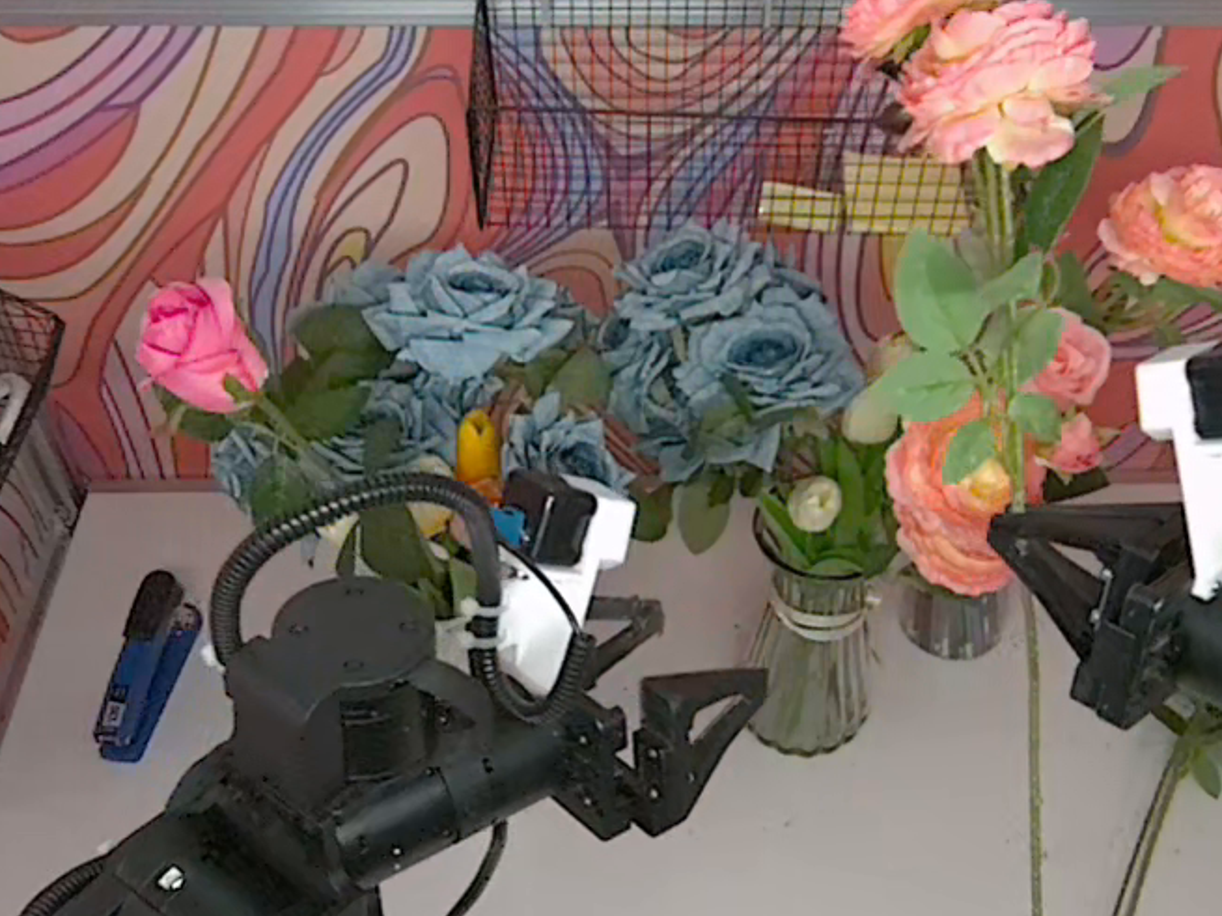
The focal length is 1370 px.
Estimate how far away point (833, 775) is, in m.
1.025
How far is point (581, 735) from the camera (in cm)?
55.1
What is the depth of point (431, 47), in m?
0.965
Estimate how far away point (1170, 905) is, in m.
0.976
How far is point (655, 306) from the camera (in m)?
0.777
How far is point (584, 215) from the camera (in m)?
1.074
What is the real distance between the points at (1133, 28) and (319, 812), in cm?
82.6
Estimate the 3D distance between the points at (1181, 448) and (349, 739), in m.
0.322
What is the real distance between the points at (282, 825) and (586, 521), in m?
0.162
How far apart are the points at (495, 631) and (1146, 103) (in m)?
0.735
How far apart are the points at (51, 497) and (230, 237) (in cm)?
32.2
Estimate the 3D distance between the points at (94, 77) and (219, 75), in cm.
8.7
